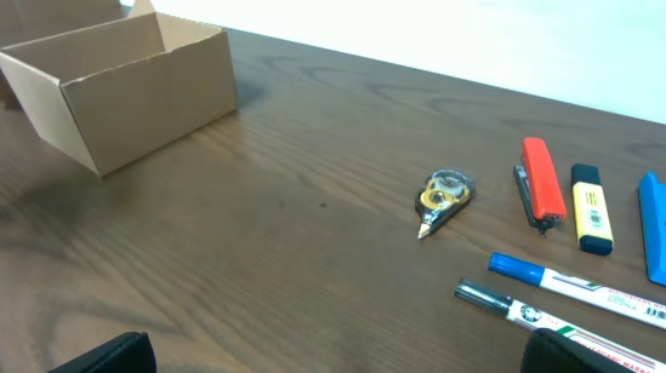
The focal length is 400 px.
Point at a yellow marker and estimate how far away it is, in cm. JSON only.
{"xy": [595, 231], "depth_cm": 32.3}
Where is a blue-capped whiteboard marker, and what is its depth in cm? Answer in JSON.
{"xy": [650, 313], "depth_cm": 26.7}
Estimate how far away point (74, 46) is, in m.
0.45
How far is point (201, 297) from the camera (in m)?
0.29
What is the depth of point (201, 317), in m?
0.28
